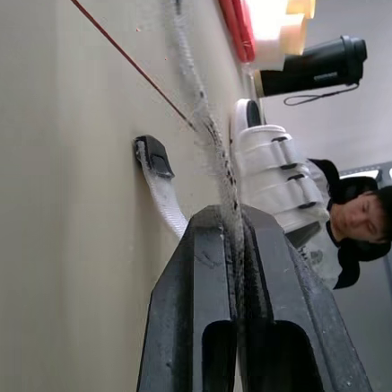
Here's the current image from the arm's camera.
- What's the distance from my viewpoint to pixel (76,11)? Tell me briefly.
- Maybe 0.115 meters.
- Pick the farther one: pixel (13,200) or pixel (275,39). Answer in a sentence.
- The more distant is pixel (275,39).
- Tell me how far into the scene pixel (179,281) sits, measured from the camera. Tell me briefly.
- About 0.067 meters from the camera.
